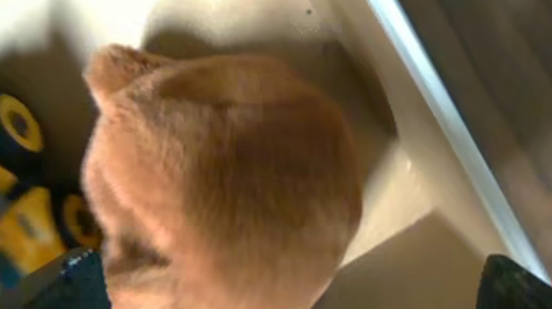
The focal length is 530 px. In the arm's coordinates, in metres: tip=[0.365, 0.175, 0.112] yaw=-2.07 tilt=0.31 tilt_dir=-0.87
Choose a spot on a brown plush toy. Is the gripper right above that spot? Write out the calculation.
Brown plush toy: at (222, 189)
Going straight down, the gripper lands at: (265, 205)
Gap right in the image ≈ -0.011 m
Gap up in the image ≈ 0.005 m
Image right, in the arm's axes = (cos(yaw), sin(yaw)) = (cos(-2.07), sin(-2.07)) = (-0.479, -0.878)
Image up, in the arm's axes = (-sin(yaw), cos(yaw)) = (0.878, -0.479)
Move = gap right * image right + gap up * image up = -0.011 * (-0.479, -0.878) + 0.005 * (0.878, -0.479) = (0.010, 0.007) m
Goal = tip + move = (0.365, 0.175) + (0.010, 0.007) = (0.375, 0.182) m
Distance to move = sqrt(0.010^2 + 0.007^2) = 0.012 m
Lined up (within 0.02 m)? 0.012 < 0.02, so yes
